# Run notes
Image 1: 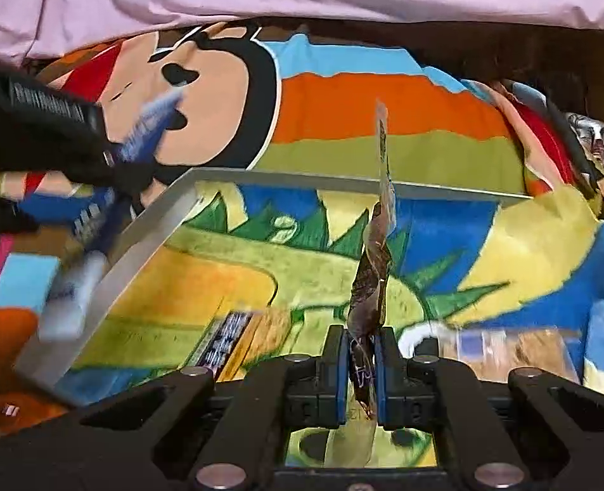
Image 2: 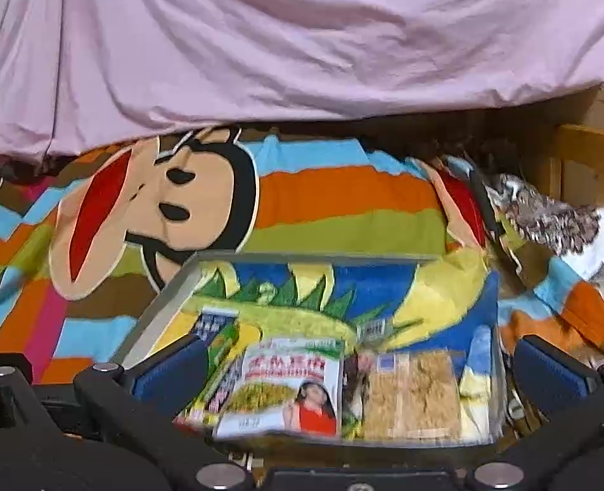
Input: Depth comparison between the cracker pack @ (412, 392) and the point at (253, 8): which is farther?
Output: The point at (253, 8).
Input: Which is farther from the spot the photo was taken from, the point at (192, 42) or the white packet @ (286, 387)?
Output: The point at (192, 42).
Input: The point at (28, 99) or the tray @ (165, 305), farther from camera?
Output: The point at (28, 99).
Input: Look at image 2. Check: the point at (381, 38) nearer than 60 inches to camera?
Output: Yes.
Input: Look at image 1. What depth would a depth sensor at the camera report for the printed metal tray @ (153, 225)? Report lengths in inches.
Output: 15.2 inches.
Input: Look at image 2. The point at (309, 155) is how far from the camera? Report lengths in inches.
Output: 27.3 inches.
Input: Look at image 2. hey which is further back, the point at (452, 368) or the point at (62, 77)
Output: The point at (62, 77).
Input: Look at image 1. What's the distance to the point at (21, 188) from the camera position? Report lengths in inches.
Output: 16.1 inches.
